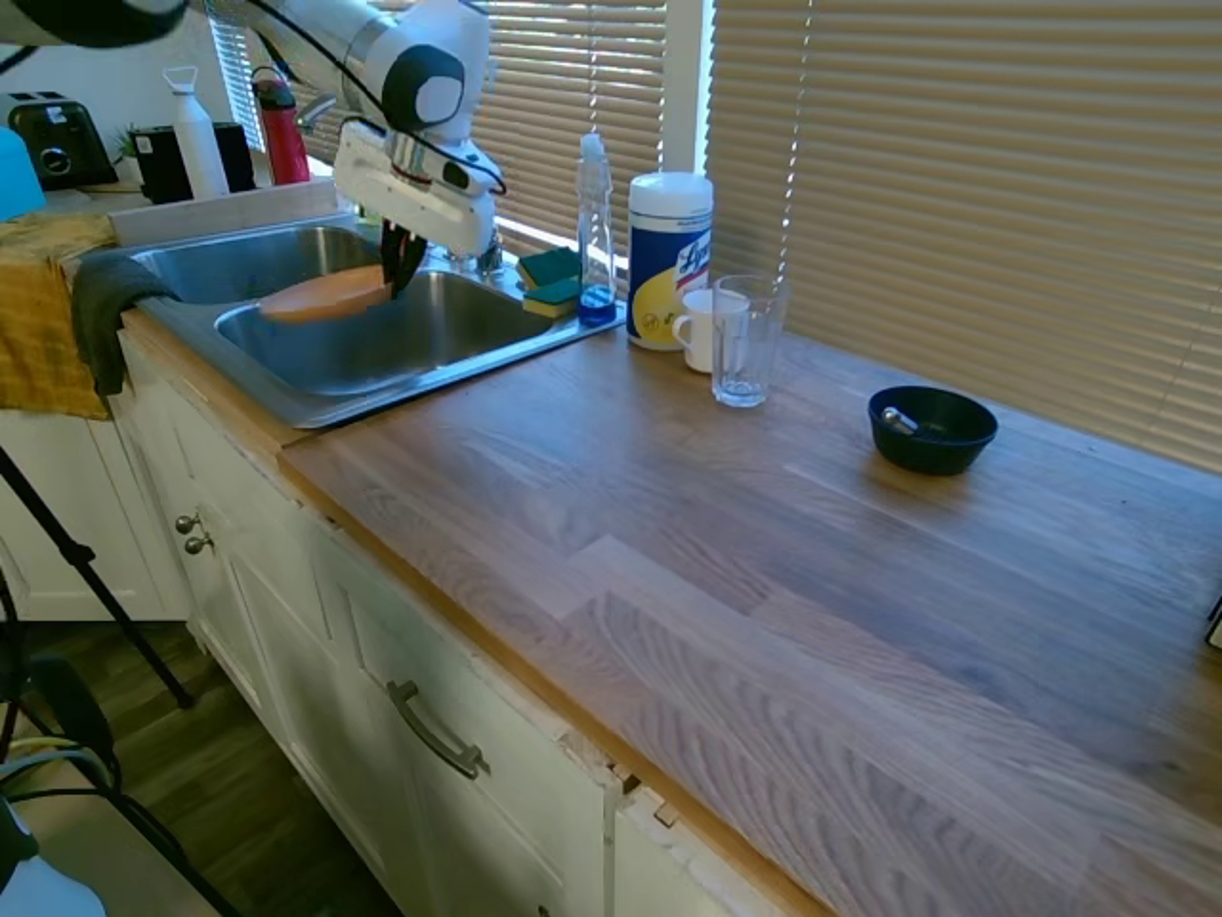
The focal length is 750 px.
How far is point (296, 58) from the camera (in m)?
0.71
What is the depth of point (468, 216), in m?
0.85
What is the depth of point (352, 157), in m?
0.86
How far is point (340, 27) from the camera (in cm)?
68.7
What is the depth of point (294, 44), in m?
0.70
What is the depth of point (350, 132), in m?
0.85
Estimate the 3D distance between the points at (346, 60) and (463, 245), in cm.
22.7
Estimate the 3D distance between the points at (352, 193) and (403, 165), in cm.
9.1
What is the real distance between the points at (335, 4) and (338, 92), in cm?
7.3
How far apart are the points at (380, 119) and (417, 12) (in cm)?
10.3
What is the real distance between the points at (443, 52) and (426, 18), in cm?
3.5
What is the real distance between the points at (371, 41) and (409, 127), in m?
0.08
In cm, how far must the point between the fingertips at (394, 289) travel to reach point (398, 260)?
4.6
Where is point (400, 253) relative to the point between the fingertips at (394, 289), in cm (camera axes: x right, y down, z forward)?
1.9, -3.5, -4.1
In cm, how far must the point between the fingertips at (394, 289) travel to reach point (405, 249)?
6.5
